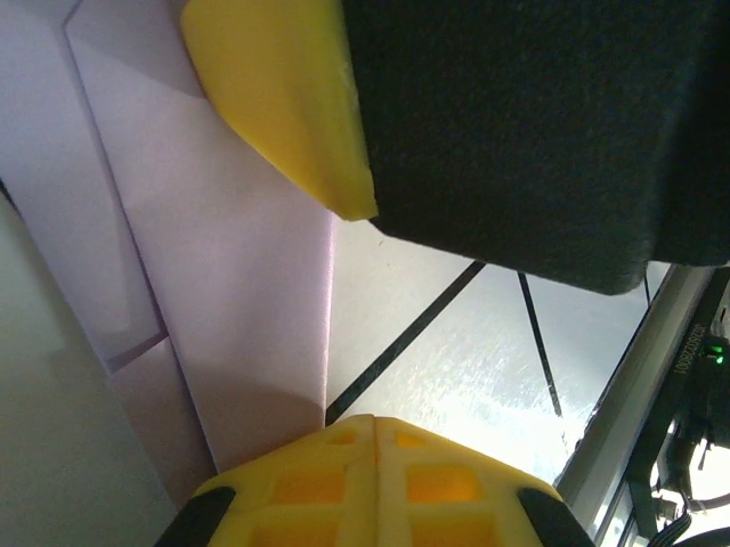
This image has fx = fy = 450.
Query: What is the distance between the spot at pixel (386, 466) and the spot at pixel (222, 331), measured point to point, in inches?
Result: 1.3
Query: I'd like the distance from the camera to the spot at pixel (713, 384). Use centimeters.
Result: 25.6
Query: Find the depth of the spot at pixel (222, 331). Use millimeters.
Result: 75
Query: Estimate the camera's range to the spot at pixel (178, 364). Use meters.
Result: 0.072
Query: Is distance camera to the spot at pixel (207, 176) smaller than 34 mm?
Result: No.
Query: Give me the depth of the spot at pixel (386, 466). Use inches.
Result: 2.8
